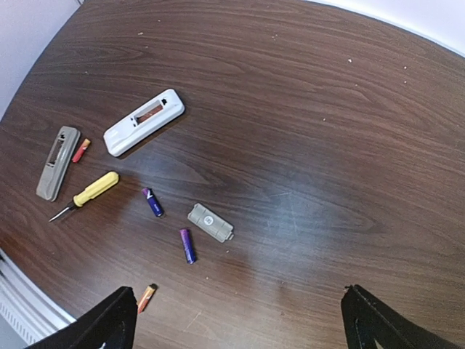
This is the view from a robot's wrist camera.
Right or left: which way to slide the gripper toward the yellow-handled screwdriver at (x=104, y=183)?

left

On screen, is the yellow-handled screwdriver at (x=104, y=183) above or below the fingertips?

above

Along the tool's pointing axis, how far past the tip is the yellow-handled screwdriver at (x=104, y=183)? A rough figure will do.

22cm

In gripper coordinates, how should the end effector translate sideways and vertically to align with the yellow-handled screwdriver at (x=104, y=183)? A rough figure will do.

left: 19cm, down: 6cm

